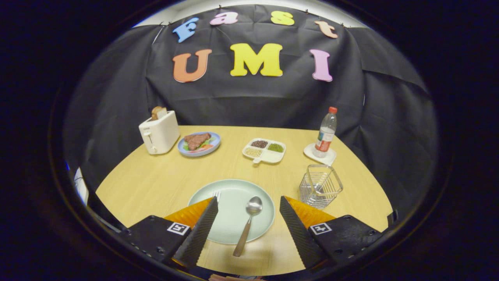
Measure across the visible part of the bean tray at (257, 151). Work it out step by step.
True span ≈ 16.9 cm
Opposite edges: (242, 150), (285, 150)
Span in the image = 285 - 242 = 43 px
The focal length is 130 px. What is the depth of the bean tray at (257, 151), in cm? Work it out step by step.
Distance = focal length * true span / span in the image = 130 * 16.9 / 43 = 51.1 cm
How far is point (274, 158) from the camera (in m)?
0.450
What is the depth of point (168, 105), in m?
0.777
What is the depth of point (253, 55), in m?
0.639
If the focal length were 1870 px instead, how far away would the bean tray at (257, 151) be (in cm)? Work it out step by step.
Distance = focal length * true span / span in the image = 1870 * 16.9 / 43 = 735.0 cm
